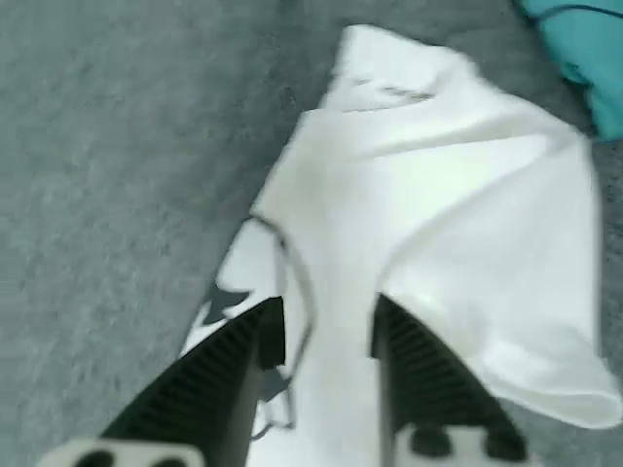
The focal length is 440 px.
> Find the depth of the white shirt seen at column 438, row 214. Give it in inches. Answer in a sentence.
The camera is separated from the white shirt seen at column 438, row 214 by 7.7 in.
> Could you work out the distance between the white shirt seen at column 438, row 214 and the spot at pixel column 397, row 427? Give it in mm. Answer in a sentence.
In the real scene, the white shirt seen at column 438, row 214 and the spot at pixel column 397, row 427 are separated by 131 mm, point to point.
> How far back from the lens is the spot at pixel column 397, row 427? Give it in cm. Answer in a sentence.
The spot at pixel column 397, row 427 is at a depth of 8.0 cm.
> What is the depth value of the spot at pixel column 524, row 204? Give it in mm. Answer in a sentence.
The range from the camera to the spot at pixel column 524, row 204 is 188 mm.
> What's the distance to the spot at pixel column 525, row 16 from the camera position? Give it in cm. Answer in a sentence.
The distance from the camera to the spot at pixel column 525, row 16 is 20.9 cm.
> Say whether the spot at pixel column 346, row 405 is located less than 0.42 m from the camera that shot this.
Yes.
